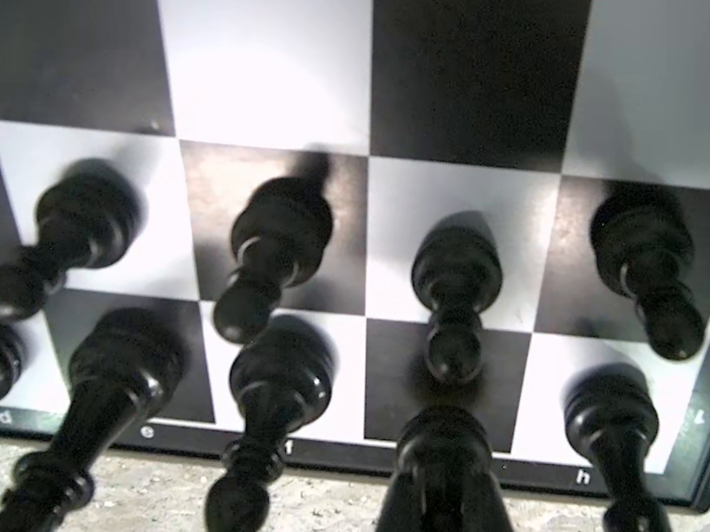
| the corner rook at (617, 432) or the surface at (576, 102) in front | surface at (576, 102) |
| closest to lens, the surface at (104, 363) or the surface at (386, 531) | surface at (386, 531) |
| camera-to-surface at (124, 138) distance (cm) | 10.2 |
